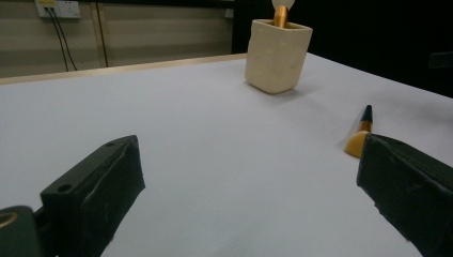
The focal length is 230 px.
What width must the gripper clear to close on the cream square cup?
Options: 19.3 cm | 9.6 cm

9.6 cm

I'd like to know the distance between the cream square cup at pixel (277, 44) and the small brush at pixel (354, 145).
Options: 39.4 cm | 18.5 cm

18.5 cm

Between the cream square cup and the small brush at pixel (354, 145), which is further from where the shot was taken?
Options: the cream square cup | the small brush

the cream square cup

